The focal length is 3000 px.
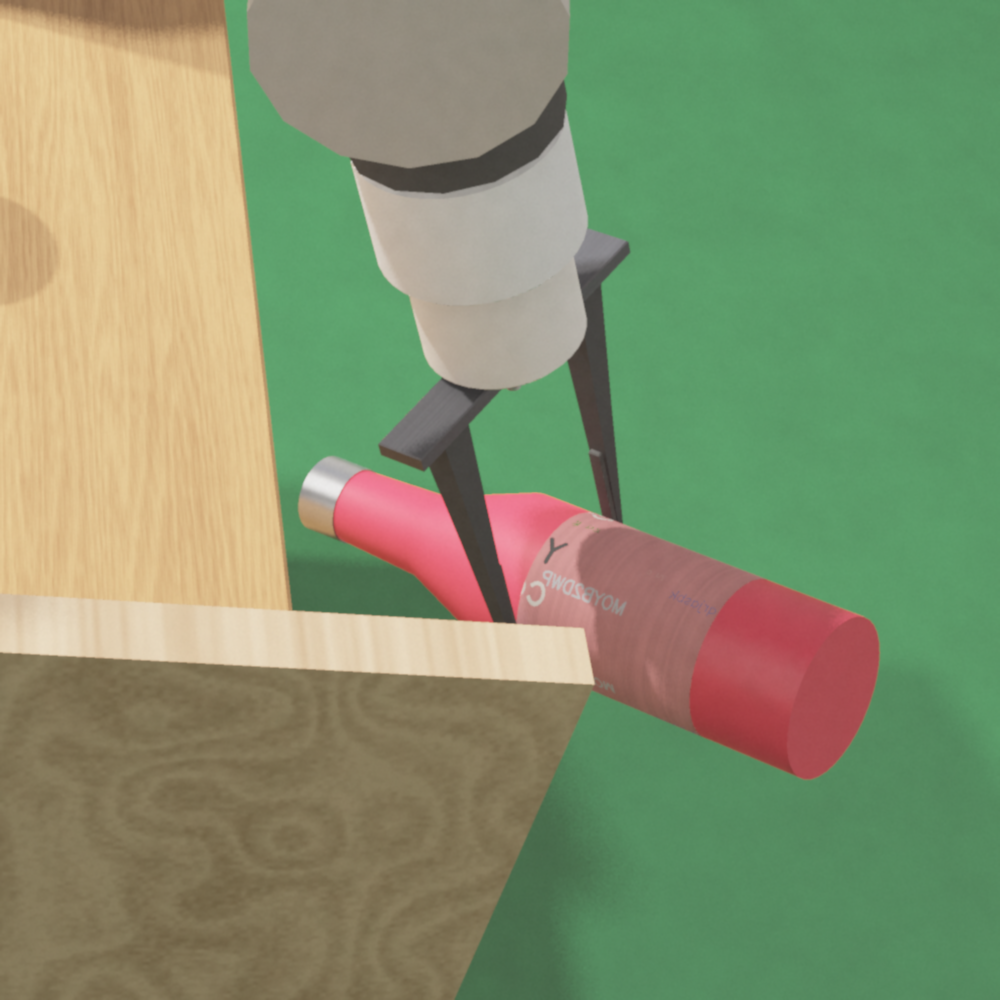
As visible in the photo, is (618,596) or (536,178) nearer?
(536,178)

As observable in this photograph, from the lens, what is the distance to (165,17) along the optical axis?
1395mm

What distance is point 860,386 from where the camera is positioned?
2329 millimetres

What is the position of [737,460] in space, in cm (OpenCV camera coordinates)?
(17.7, -2.9, 223.9)

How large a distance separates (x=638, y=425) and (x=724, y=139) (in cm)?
36.2

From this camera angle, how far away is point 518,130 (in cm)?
89.2

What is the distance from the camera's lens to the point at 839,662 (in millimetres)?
1032

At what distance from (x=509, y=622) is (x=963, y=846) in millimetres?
1042

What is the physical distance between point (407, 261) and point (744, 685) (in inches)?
7.56

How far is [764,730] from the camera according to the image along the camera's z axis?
1023mm

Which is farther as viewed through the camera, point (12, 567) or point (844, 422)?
point (844, 422)

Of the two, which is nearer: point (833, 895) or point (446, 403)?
point (446, 403)

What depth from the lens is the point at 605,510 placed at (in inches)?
43.46

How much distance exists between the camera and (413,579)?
207.8 cm

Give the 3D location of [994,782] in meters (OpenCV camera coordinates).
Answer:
(0.344, 0.197, 2.089)

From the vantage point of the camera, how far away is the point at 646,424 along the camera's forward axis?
7.349 feet

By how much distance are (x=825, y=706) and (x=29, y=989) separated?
29.3cm
